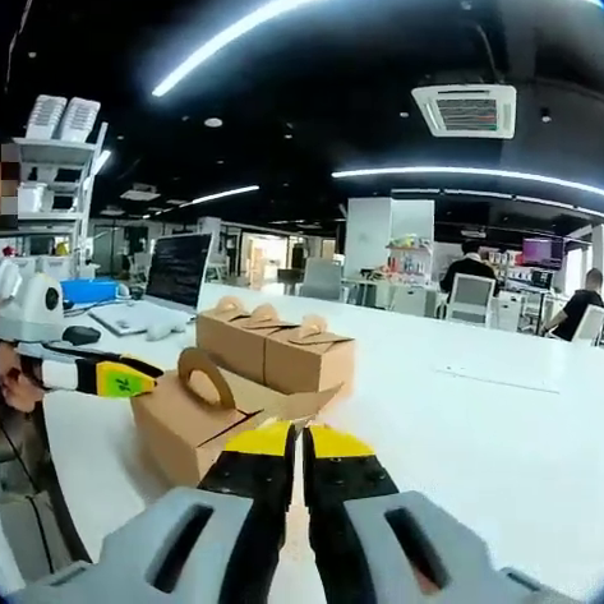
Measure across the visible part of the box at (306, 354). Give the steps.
True size ≈ 12.6 cm
Opposite edges: (266, 352), (354, 358)
Size in the image = √((354 - 266)² + (358 - 352)²) = 88 px
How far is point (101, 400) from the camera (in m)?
0.272
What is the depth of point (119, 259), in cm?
486.3
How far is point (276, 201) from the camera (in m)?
5.091
